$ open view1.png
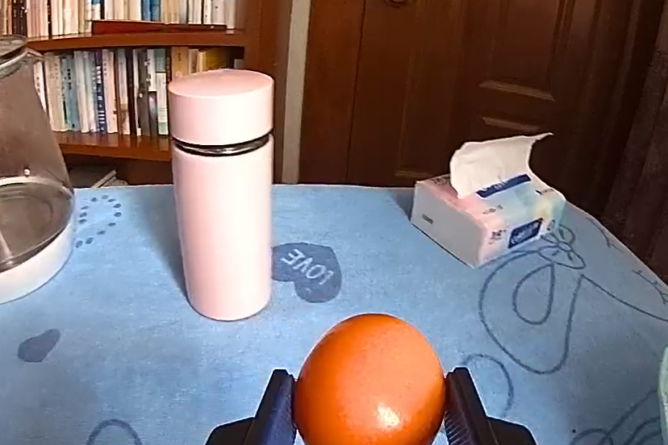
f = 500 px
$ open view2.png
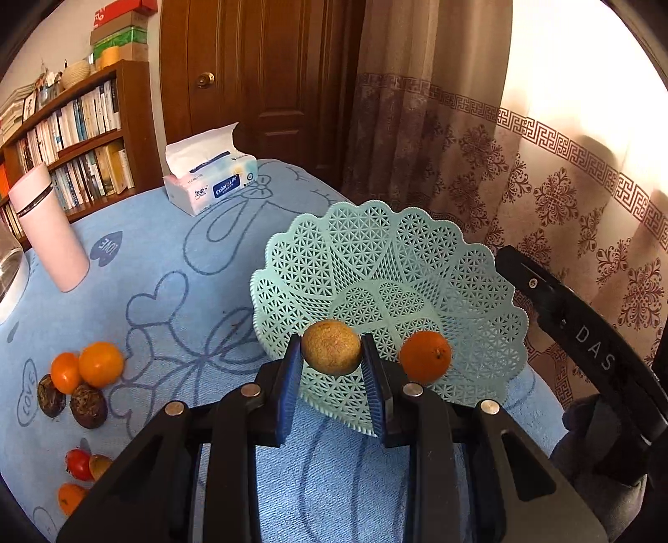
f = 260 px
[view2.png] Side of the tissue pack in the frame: left.
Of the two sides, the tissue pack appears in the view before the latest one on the right.
